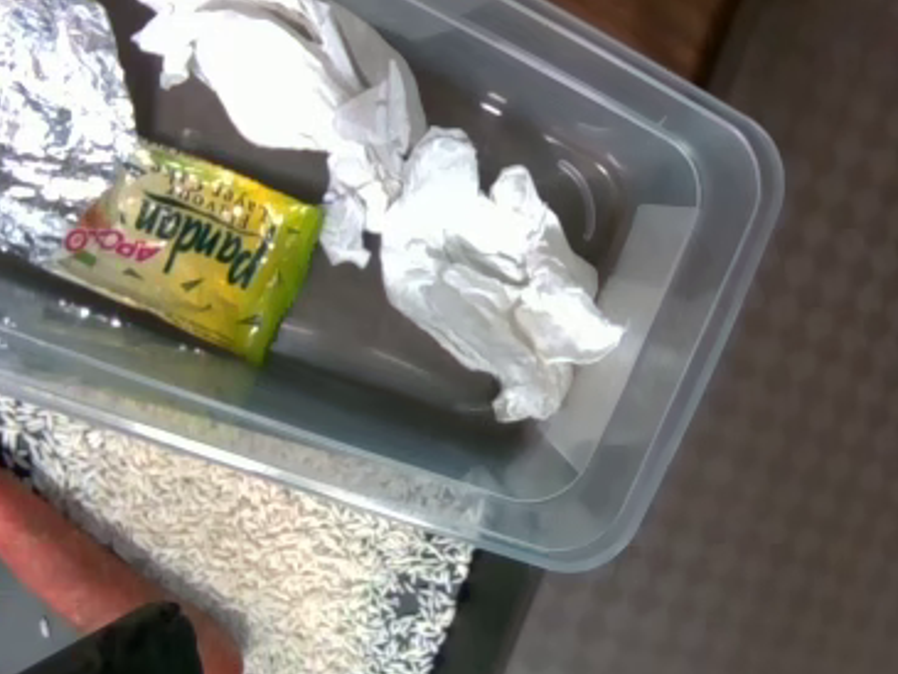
Which way should the end effector shift to line up with the foil wrapper located at [11, 138], left or right?
=> left
how far ahead of the gripper tips is the foil wrapper located at [11, 138] along its axis
Use millimetres.
=> 174
For the tool to point directly at the foil wrapper located at [11, 138], does it move up or down in the camera picture?
=> up
